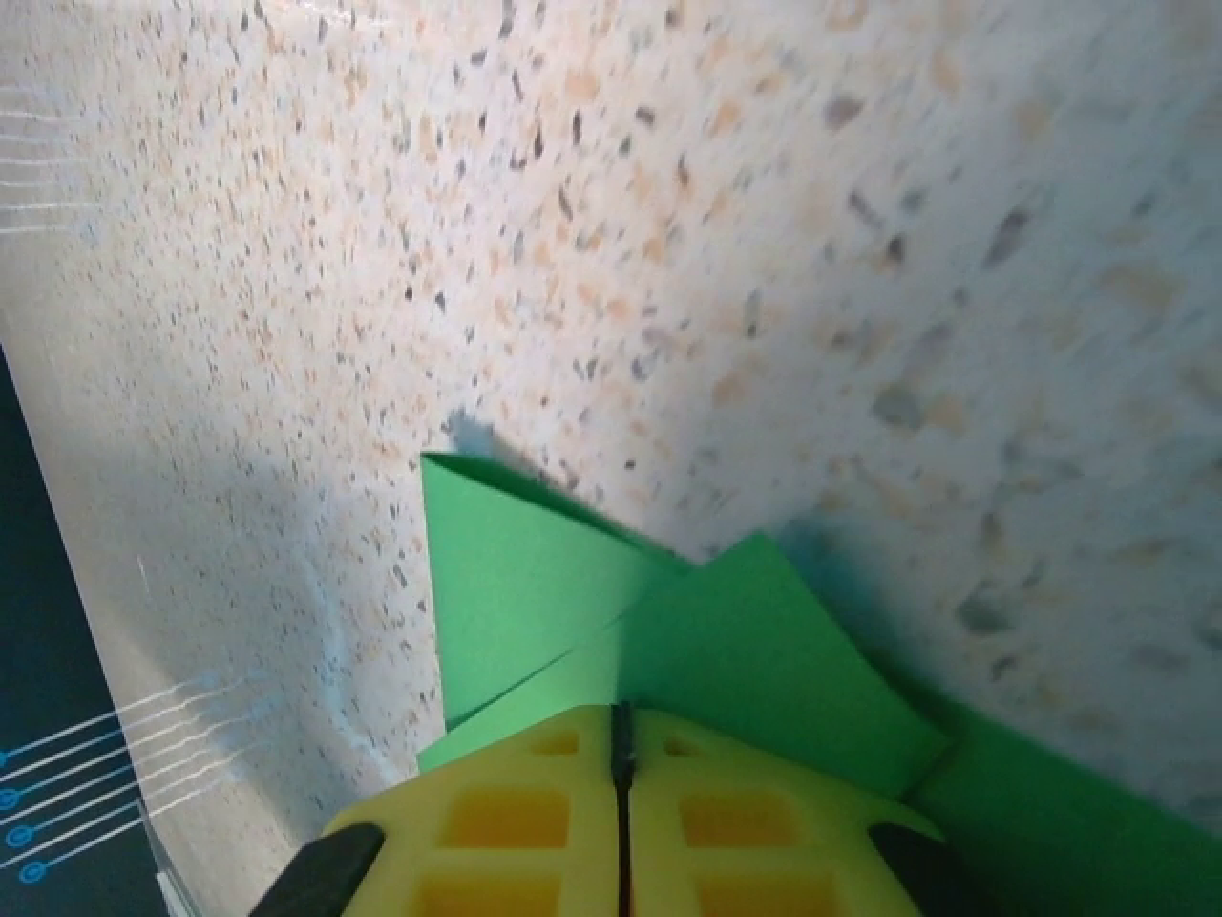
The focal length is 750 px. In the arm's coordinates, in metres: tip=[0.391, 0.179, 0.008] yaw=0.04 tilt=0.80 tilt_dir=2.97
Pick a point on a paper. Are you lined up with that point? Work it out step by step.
Paper: pixel (707, 640)
Spot straight below the gripper: (636, 735)
Error right in the picture: about 0.012 m
Error up in the picture: about 0.020 m
Picture right, in the arm's axes = (cos(yaw), sin(yaw)) = (cos(0.04), sin(0.04)) = (0.999, 0.040)
Picture up, in the arm's axes = (-sin(yaw), cos(yaw)) = (-0.040, 0.999)
Move = error right * picture right + error up * picture up = 0.012 * (0.999, 0.040) + 0.020 * (-0.040, 0.999) = (0.011, 0.020) m
Goal = tip + move = (0.391, 0.179) + (0.011, 0.020) = (0.402, 0.199) m
Length of the move = sqrt(0.011^2 + 0.020^2) = 0.023 m
Lined up (within 0.02 m)? 0.023 >= 0.02, so no
